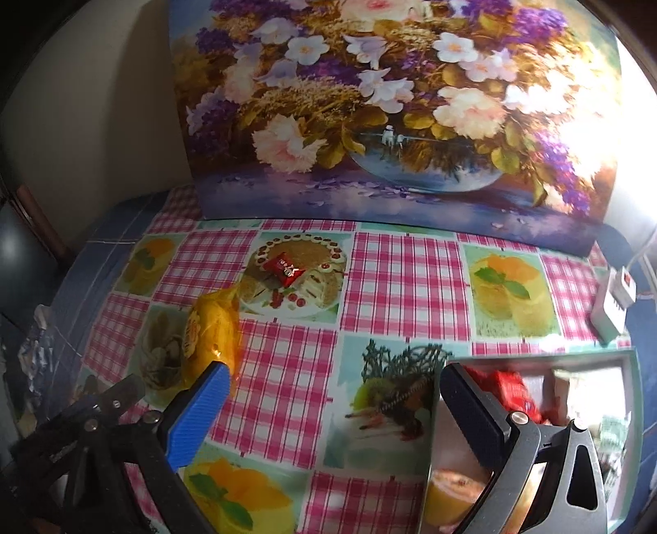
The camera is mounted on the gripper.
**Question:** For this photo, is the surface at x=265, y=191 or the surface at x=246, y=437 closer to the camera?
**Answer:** Of the surface at x=265, y=191 and the surface at x=246, y=437, the lower depth value goes to the surface at x=246, y=437.

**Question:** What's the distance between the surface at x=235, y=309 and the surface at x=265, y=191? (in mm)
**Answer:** Going straight from the surface at x=235, y=309 to the surface at x=265, y=191 covers 162mm.

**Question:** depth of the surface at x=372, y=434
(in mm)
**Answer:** From the viewpoint of this photo, the surface at x=372, y=434 is 175mm away.

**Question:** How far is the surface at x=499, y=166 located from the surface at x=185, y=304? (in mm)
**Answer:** The straight-line distance between the surface at x=499, y=166 and the surface at x=185, y=304 is 393mm.

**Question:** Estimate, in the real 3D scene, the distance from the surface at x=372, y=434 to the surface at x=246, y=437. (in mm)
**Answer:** Measured in 3D, the distance from the surface at x=372, y=434 to the surface at x=246, y=437 is 106mm.

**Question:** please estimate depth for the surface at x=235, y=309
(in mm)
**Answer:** In camera coordinates, the surface at x=235, y=309 has a depth of 221mm.

